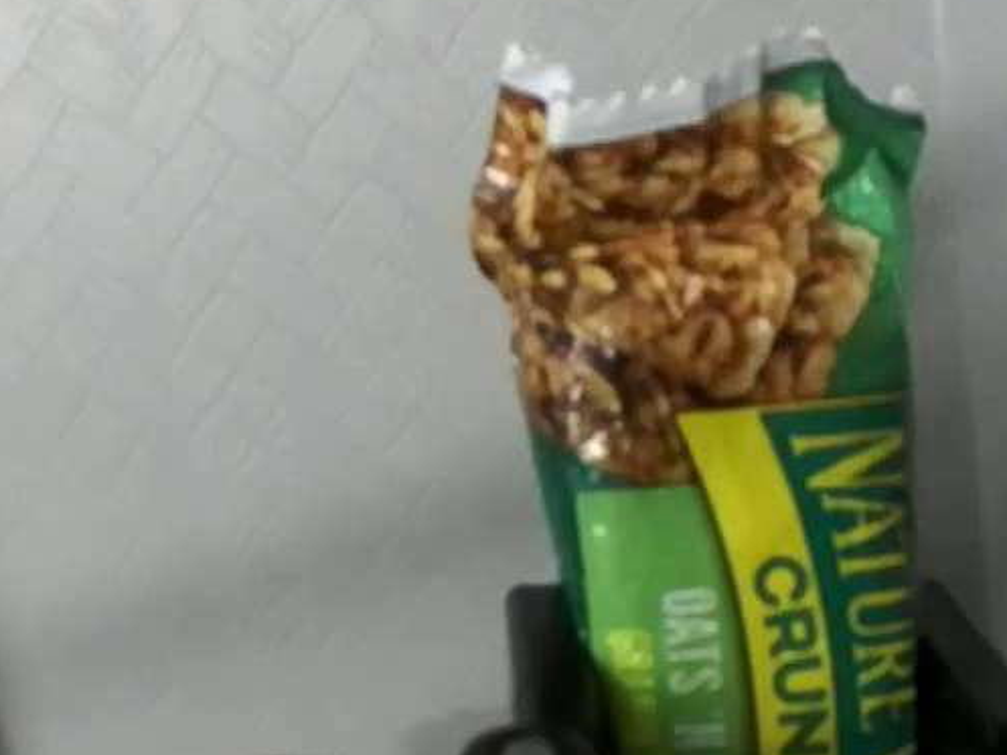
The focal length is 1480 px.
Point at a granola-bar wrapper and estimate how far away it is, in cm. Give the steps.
Position in the image: (695, 199)
Edges: (547, 514), (908, 515)
Size in the image = √((908 − 547)² + (515 − 514)²) = 361 px
Real size ≈ 3.5 cm
Depth = focal length × real size ÷ size in the image = 1480 × 3.5 ÷ 361 = 14.3 cm
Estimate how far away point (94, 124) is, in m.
0.206
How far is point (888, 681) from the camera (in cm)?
14.6
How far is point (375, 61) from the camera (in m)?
0.201
